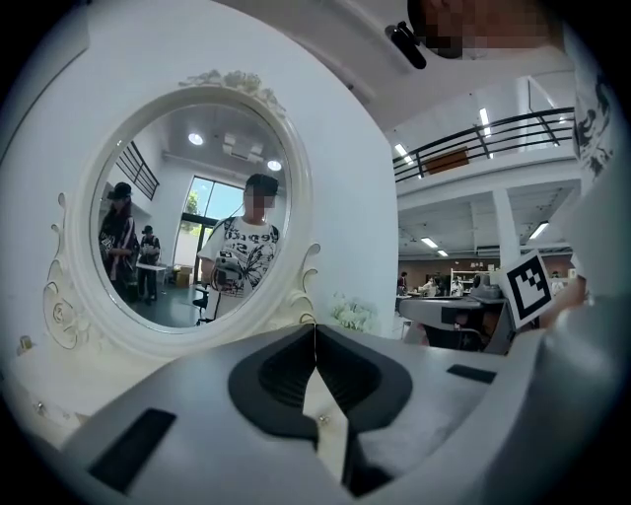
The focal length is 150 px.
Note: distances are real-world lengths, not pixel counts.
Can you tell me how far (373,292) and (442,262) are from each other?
628.1 cm

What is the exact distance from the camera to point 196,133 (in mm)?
235

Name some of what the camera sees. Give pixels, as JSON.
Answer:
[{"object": "mirror", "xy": [188, 228]}]

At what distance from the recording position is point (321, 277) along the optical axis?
40.4 centimetres

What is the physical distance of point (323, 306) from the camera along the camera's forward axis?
398 mm

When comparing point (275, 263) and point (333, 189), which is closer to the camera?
point (275, 263)

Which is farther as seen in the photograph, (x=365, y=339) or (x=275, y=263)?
(x=275, y=263)

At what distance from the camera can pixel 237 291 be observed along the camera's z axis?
280 millimetres

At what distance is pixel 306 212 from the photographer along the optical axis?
0.349 meters

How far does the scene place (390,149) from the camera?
883 millimetres

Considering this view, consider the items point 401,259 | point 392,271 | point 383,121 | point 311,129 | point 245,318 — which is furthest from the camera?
point 401,259

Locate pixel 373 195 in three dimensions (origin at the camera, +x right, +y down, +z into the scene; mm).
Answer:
(257, -255, 619)

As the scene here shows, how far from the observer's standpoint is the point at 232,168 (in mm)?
292

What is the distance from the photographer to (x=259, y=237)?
1.048 feet

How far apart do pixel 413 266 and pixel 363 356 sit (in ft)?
20.983

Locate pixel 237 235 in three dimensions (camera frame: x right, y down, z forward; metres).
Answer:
(-0.167, -0.037, 0.295)

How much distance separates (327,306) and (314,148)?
1.558ft

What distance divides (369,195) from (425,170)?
295.7 centimetres
